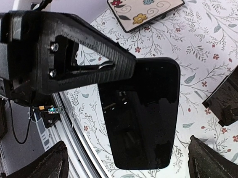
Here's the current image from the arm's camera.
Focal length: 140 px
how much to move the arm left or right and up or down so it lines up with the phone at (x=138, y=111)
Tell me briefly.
I'd say 1.0 cm to the right and 0.4 cm up.

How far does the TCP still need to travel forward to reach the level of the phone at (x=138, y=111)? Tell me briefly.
It's 4.1 cm.

